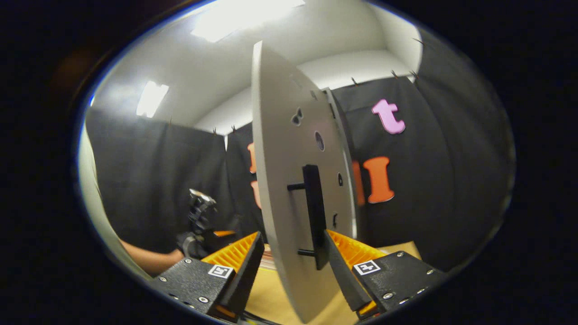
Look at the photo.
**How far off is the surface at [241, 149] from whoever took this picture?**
around 904 millimetres

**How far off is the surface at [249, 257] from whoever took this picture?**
around 87 millimetres

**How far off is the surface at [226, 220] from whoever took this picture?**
around 947 millimetres

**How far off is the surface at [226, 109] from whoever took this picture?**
around 1784 millimetres

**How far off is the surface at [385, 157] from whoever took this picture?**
around 682 millimetres

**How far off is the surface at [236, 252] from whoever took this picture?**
around 94 millimetres

